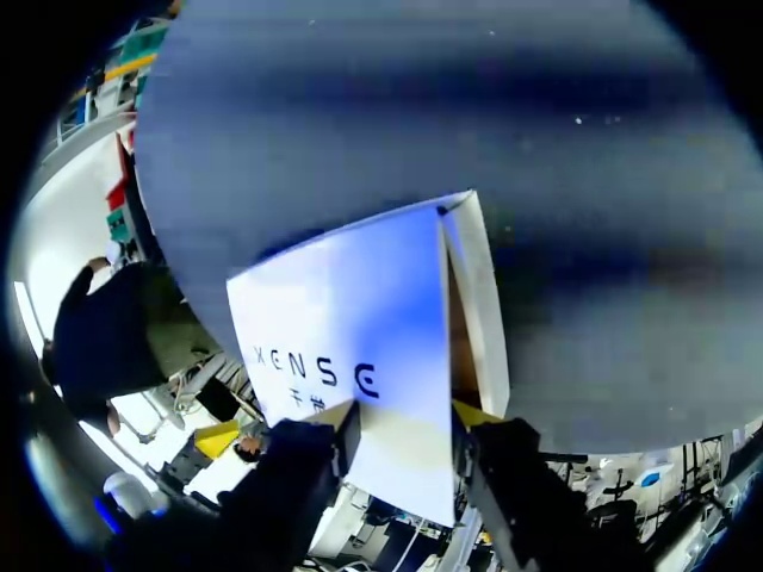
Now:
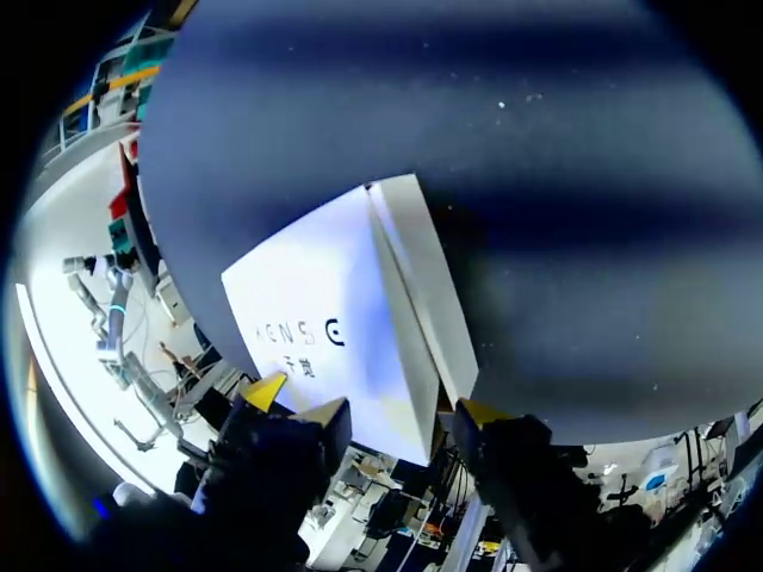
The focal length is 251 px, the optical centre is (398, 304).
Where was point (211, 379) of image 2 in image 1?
[212, 368]
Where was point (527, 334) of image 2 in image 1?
[560, 364]
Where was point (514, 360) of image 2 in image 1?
[543, 385]
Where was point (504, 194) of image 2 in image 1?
[565, 235]
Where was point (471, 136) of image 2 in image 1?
[540, 167]
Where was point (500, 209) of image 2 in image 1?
[557, 249]
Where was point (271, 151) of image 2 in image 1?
[288, 152]
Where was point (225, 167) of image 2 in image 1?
[232, 166]
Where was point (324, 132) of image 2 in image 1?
[359, 137]
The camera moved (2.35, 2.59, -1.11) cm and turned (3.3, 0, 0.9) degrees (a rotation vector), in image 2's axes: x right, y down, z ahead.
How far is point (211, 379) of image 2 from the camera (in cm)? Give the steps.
Match in image 1: (212, 368)
Lens distortion: too large to triangulate
Depth by eye ≈ 136.7 cm
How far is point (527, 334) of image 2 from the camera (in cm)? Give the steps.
Match in image 1: (560, 364)
Lens distortion: too large to triangulate
Depth by eye ≈ 14.1 cm
